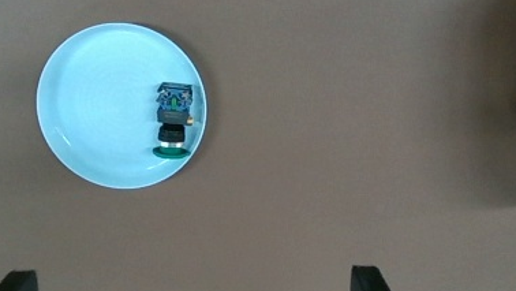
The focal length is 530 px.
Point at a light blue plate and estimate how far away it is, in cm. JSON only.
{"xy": [100, 81], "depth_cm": 57.6}
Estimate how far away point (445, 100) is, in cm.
57.2
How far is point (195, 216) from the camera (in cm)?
60.6
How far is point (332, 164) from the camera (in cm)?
59.0
